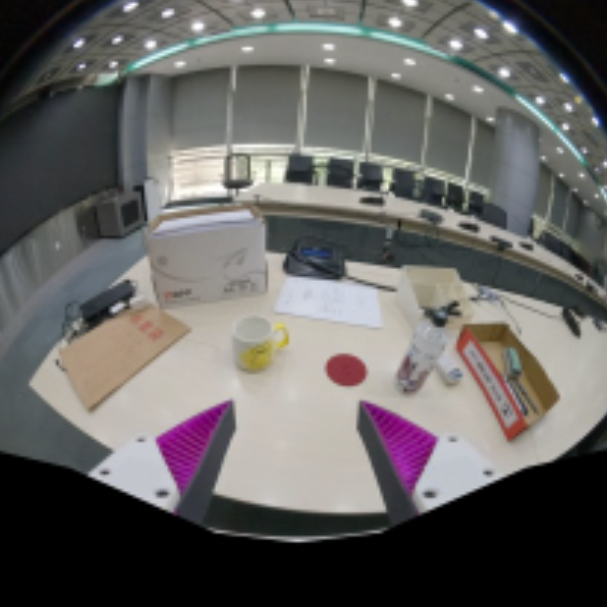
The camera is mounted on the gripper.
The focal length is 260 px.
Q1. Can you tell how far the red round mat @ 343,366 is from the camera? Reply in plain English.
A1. It's roughly 545 mm from the lens.

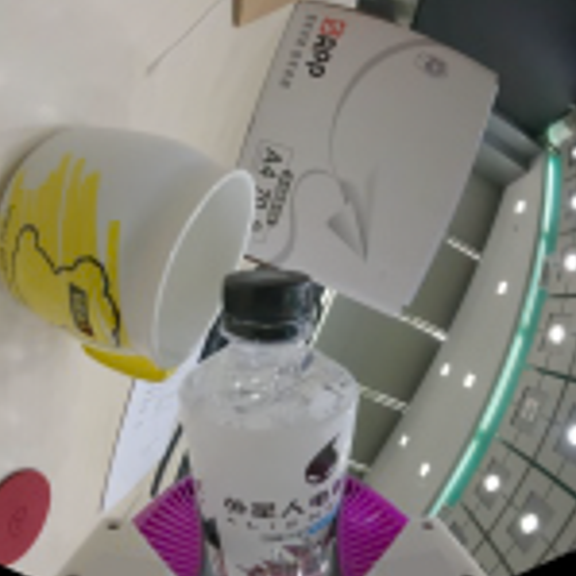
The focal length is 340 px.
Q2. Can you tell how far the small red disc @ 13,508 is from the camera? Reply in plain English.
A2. It's roughly 122 mm from the lens.

